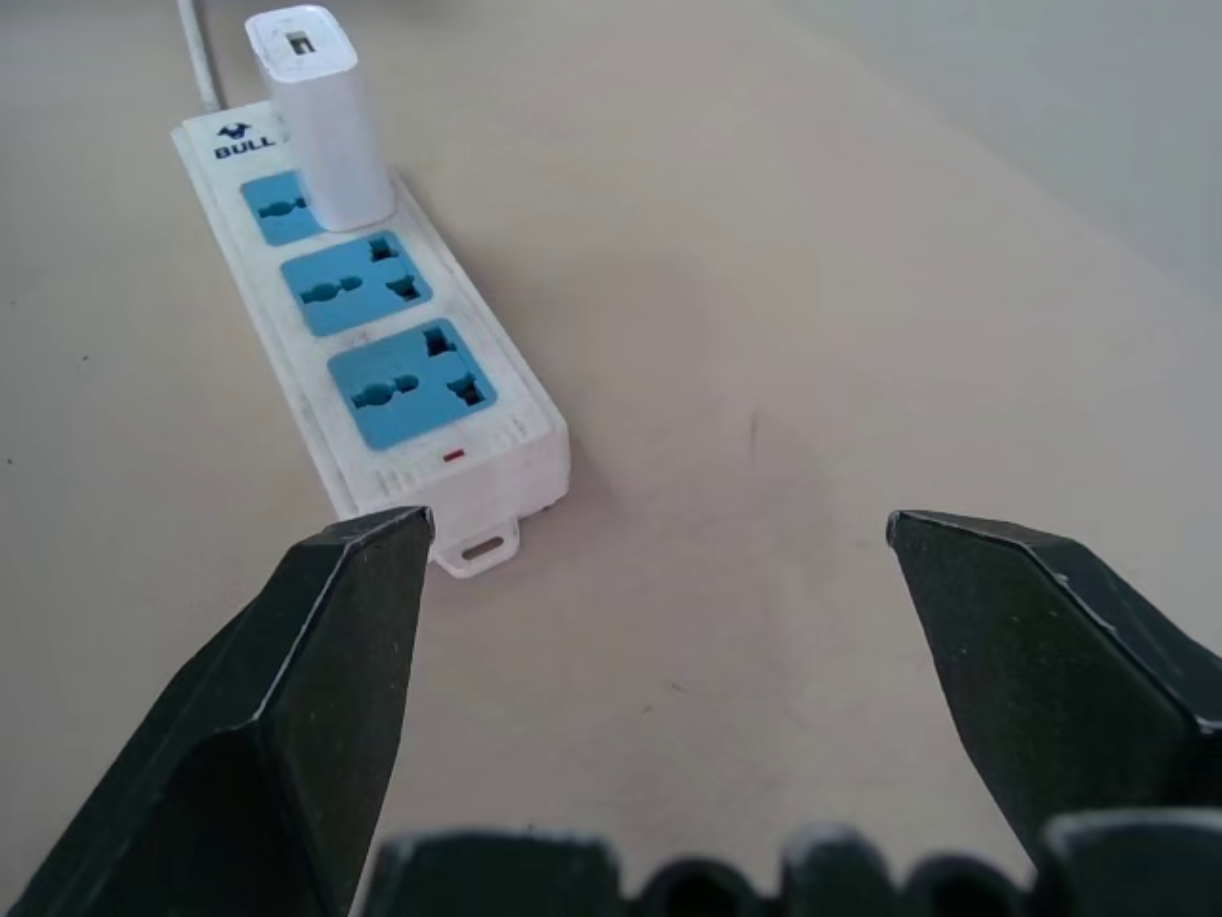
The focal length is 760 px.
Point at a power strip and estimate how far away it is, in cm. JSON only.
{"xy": [417, 405], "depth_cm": 18.8}
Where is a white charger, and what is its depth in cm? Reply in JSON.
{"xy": [302, 48], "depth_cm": 19.3}
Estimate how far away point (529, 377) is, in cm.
19.7
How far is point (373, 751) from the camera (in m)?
0.079
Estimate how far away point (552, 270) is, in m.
0.262
